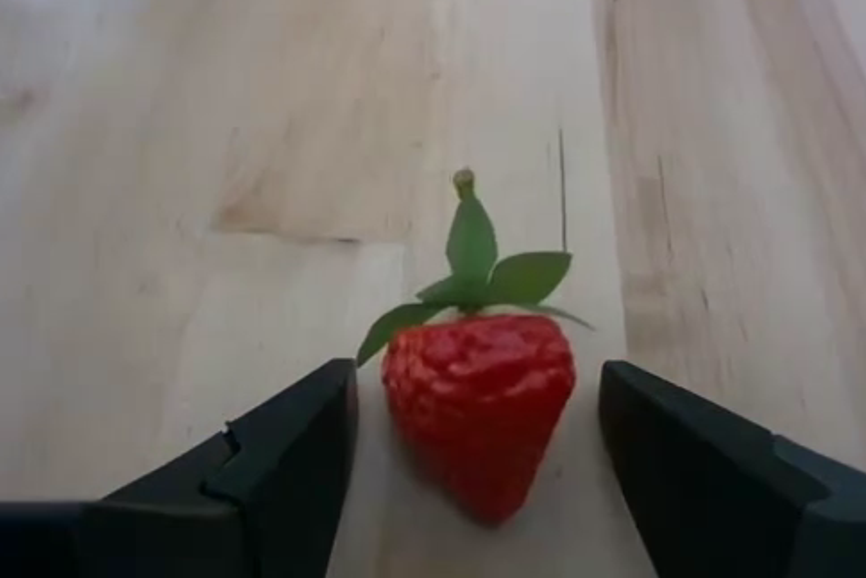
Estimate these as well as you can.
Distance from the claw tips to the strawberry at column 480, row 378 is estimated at 1 inch.
